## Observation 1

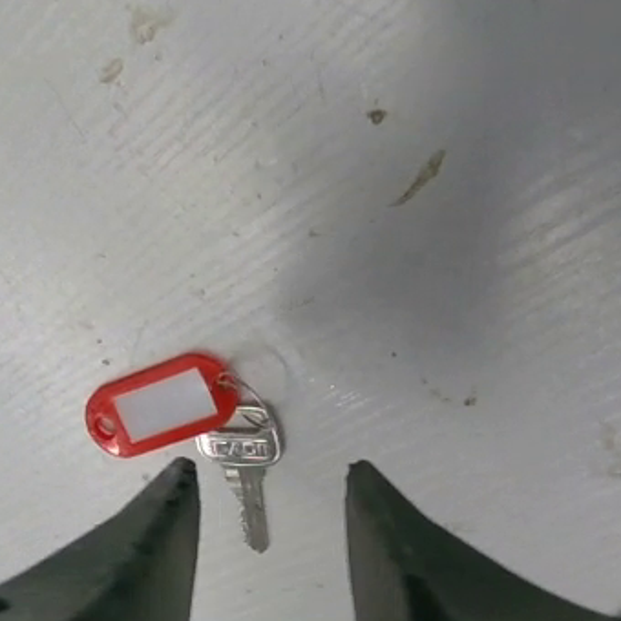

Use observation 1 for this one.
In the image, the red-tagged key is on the left.
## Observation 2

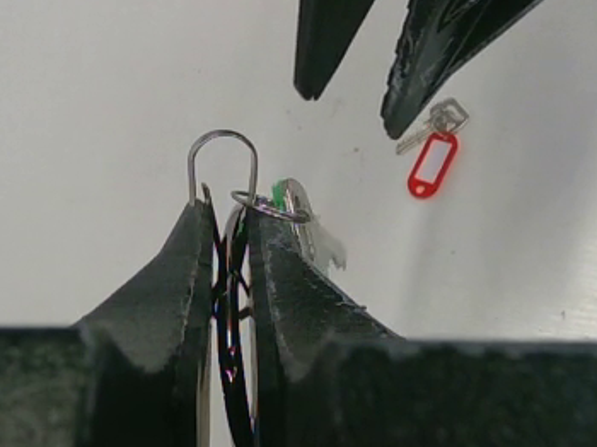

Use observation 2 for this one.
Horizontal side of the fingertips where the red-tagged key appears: right
